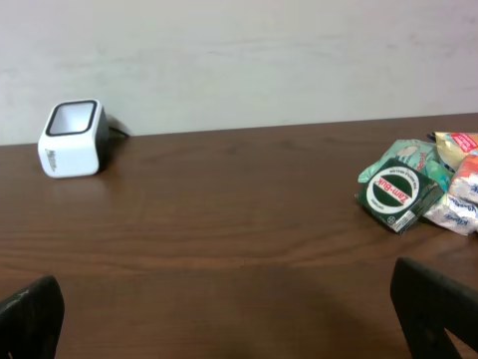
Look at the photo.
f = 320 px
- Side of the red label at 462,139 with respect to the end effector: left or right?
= right
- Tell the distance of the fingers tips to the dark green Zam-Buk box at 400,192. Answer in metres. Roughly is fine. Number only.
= 0.31
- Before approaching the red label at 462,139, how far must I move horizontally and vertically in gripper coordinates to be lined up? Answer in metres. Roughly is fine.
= right 0.29 / down 0.04
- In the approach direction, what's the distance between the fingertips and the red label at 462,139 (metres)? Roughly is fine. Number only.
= 0.29
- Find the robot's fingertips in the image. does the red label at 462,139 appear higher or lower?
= higher
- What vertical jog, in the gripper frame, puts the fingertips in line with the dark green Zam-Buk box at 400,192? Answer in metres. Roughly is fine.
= down 0.08
